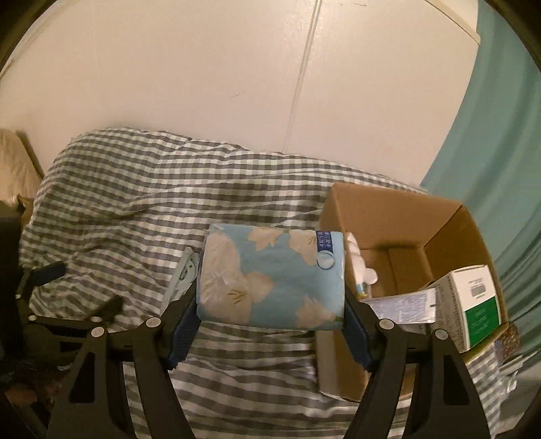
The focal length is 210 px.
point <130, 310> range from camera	19 cm
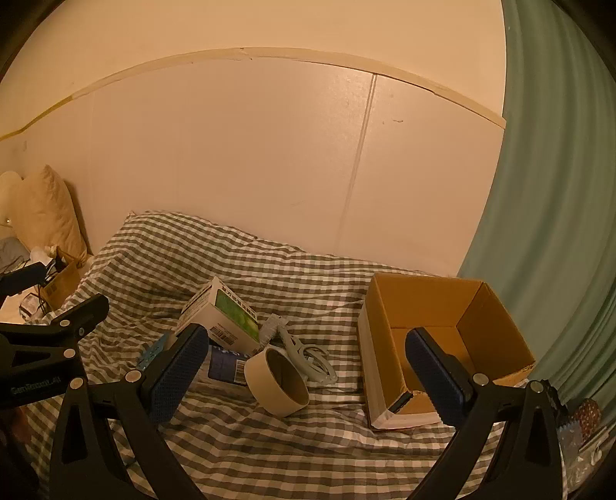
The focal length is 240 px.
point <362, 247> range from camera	51 cm
